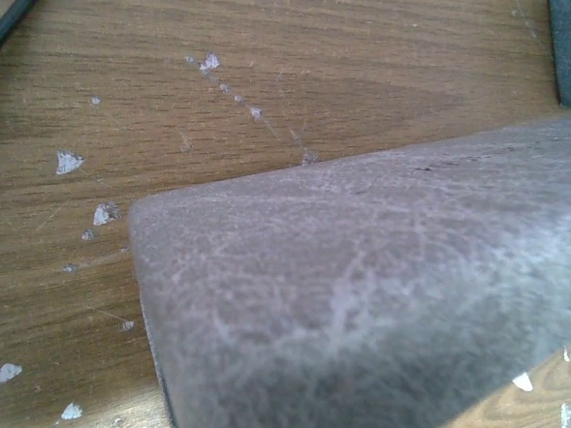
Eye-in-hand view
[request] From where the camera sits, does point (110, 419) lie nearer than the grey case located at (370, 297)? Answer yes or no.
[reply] No.
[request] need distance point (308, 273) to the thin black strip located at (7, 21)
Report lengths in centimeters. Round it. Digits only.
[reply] 10
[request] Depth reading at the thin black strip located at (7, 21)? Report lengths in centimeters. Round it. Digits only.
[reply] 9
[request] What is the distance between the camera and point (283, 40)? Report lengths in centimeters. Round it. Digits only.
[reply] 12
